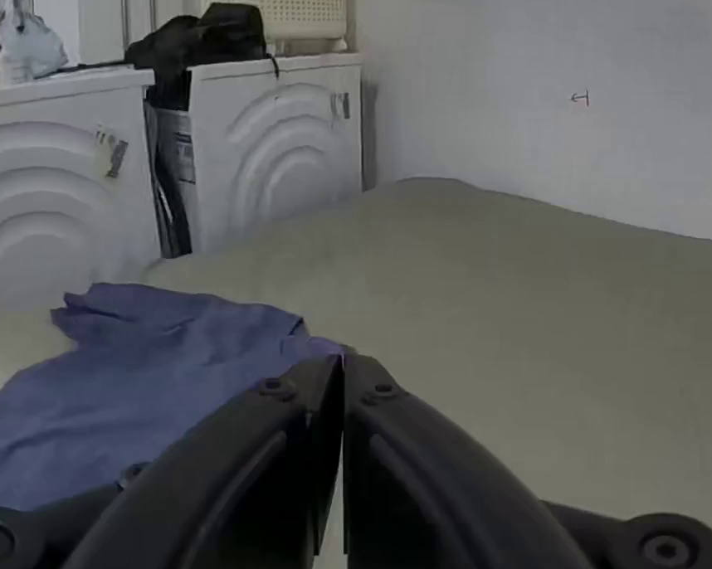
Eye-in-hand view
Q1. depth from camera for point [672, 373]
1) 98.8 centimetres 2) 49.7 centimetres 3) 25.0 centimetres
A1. 2

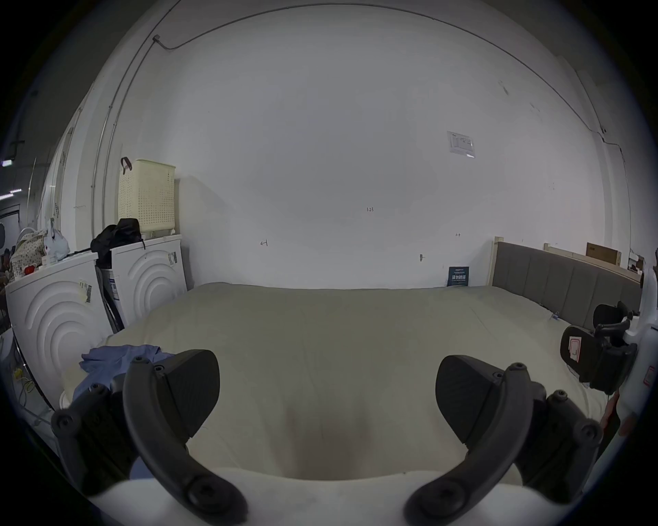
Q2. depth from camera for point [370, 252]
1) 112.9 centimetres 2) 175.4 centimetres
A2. 1

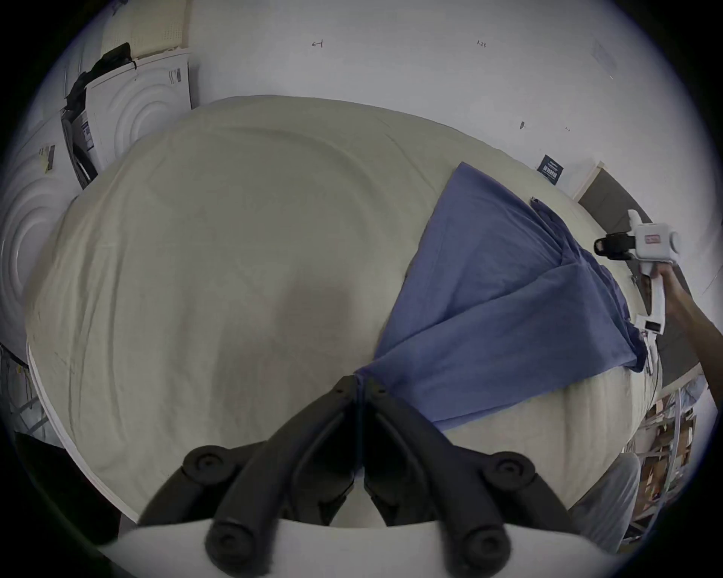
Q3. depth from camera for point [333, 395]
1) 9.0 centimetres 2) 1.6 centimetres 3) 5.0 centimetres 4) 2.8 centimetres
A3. 1

